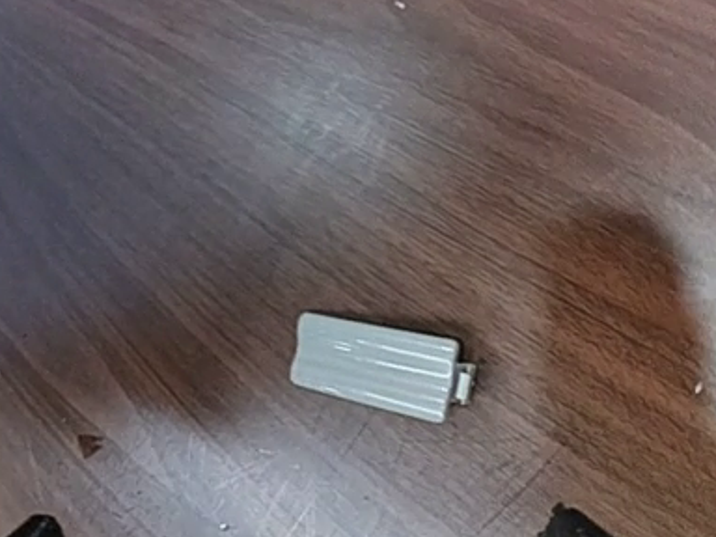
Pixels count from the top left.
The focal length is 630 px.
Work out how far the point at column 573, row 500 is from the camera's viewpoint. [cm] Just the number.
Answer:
16.4
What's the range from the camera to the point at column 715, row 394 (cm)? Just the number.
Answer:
15.0
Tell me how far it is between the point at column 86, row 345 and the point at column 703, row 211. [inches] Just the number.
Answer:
9.2
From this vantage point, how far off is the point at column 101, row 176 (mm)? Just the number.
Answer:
253
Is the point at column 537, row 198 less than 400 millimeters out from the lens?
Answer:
yep
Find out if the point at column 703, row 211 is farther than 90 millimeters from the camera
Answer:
yep
